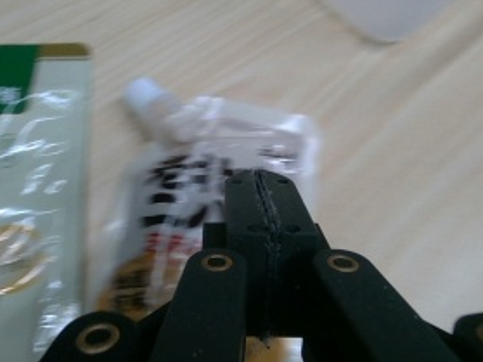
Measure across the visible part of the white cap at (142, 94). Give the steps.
True size ≈ 1.8 cm
Endpoints: (130, 105), (157, 83)
Apparent size = √((157 - 130)² + (105 - 83)²) = 35 px
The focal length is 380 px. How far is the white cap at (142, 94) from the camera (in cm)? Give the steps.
Depth = focal length × true size / apparent size = 380 × 1.8 / 35 = 19.5 cm
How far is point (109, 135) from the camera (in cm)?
18.9
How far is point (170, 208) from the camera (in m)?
0.160
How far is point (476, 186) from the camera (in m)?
0.192
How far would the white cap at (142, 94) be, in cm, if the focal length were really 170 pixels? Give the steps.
Depth = focal length × true size / apparent size = 170 × 1.8 / 35 = 8.7 cm
